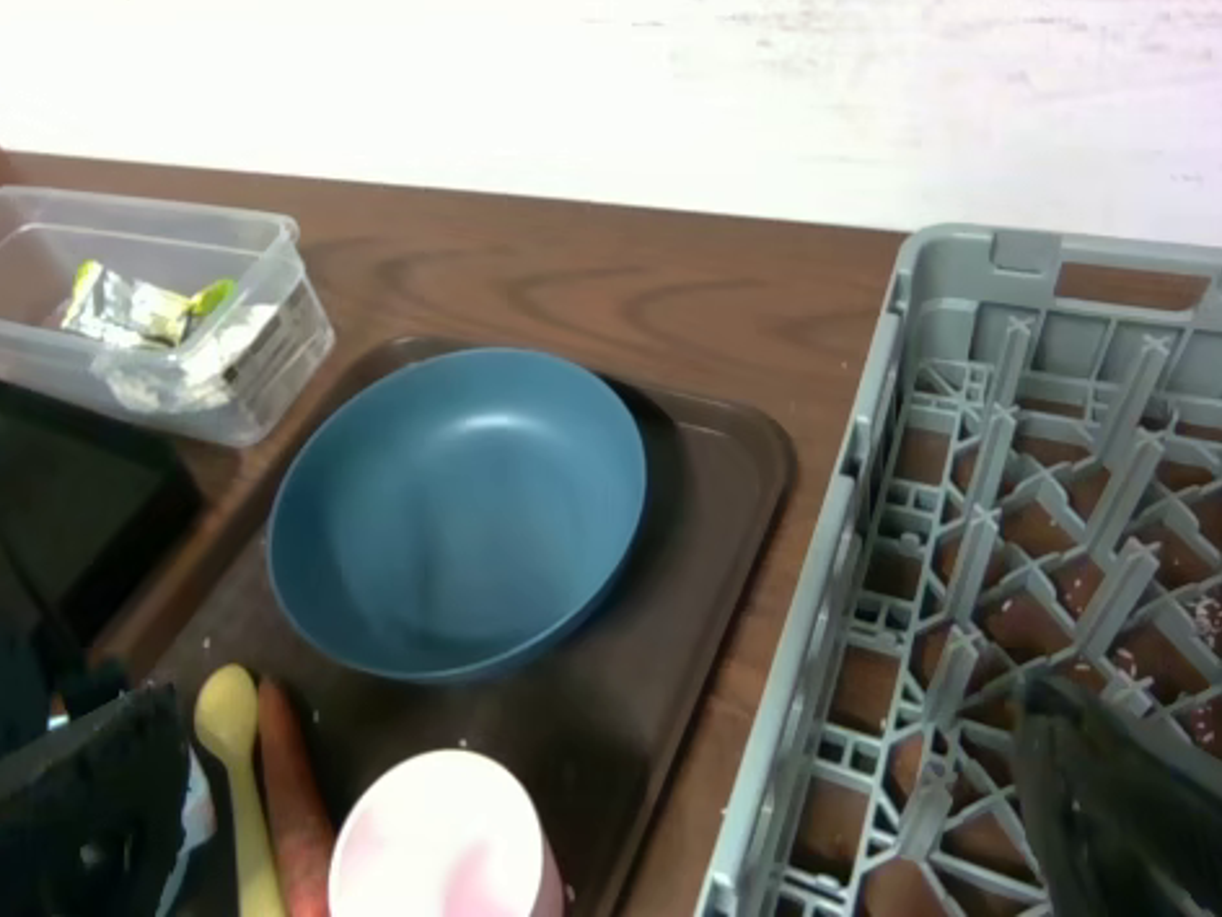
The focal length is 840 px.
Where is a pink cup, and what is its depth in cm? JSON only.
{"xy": [444, 850], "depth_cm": 29.0}
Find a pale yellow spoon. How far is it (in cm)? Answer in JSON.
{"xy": [223, 713], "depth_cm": 42.5}
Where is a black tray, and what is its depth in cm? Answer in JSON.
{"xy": [581, 721], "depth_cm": 39.5}
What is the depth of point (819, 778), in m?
0.358
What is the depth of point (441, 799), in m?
0.301
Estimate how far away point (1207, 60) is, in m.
0.419
